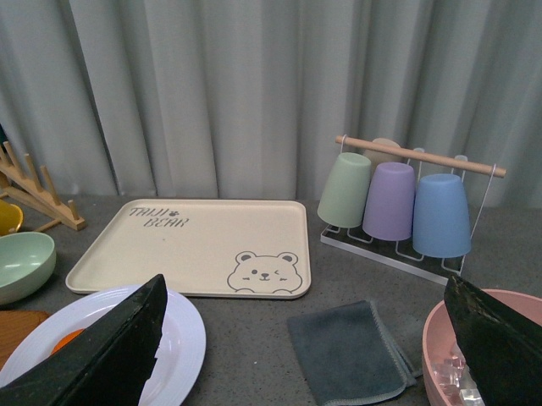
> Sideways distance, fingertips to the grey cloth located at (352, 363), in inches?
right 3.4 inches
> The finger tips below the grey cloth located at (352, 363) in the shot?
no
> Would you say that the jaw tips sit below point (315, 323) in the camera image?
no
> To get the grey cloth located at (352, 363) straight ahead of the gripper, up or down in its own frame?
down
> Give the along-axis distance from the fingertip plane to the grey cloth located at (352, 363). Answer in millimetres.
approx. 173 millimetres
